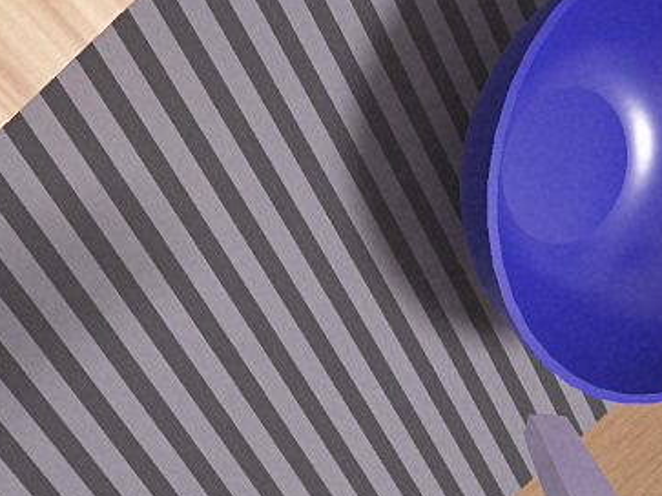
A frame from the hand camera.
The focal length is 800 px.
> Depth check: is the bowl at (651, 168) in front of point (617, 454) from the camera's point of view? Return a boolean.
True
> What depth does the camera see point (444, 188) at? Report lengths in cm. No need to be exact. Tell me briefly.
The camera is separated from point (444, 188) by 27 centimetres.
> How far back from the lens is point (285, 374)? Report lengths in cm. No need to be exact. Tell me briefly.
Seen from the camera, point (285, 374) lies at a depth of 25 centimetres.
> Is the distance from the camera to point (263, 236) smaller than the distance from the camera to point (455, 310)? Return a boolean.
True
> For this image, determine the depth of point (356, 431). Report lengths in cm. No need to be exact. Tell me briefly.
From where the picture was taken, point (356, 431) is about 27 centimetres away.
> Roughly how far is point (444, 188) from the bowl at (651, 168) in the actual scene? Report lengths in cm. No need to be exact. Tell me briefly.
Going straight from point (444, 188) to the bowl at (651, 168) covers 8 centimetres.
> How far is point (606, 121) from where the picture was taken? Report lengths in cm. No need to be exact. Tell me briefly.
In camera coordinates, point (606, 121) has a depth of 29 centimetres.
